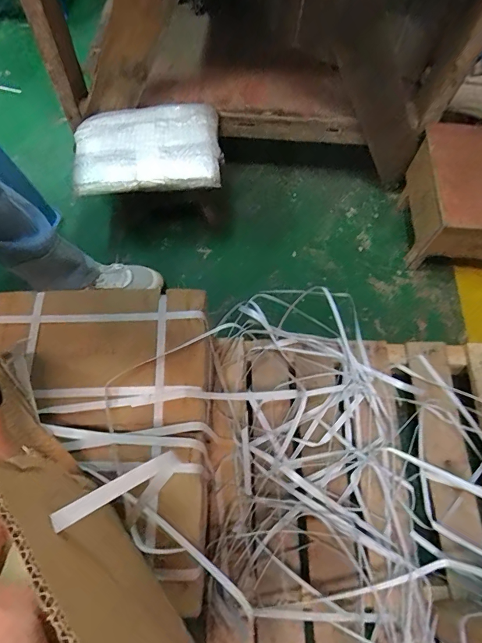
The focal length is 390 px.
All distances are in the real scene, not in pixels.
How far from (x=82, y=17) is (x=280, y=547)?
195.6cm

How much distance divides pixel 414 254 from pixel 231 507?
74.8 cm

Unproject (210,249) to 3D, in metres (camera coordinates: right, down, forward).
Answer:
(-0.078, -0.183, 1.003)

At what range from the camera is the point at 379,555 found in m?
0.640

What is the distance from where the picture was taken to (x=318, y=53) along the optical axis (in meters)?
0.944

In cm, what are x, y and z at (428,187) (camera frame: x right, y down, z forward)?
(41.6, -29.8, 87.4)

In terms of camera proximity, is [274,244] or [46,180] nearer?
[274,244]

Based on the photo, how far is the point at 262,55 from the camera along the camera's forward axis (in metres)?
1.104

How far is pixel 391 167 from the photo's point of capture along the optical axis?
0.984 m

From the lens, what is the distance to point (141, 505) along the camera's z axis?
46.7cm

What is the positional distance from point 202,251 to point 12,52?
3.483 ft

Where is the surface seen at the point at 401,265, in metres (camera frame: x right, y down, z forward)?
(0.410, -0.142, 1.004)

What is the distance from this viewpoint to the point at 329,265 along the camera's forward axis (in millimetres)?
1000

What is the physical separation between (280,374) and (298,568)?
1.061 feet

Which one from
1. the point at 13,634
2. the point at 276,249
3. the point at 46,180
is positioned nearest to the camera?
the point at 13,634

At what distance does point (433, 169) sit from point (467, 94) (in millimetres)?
391

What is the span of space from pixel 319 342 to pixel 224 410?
0.232m

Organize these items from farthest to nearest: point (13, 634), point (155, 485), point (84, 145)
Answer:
point (84, 145), point (155, 485), point (13, 634)

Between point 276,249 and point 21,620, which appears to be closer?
point 21,620

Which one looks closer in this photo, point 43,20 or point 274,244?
point 43,20

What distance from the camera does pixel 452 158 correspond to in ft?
2.896

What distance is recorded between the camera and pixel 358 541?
62.1cm

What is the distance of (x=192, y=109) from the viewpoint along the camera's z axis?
85.3 centimetres
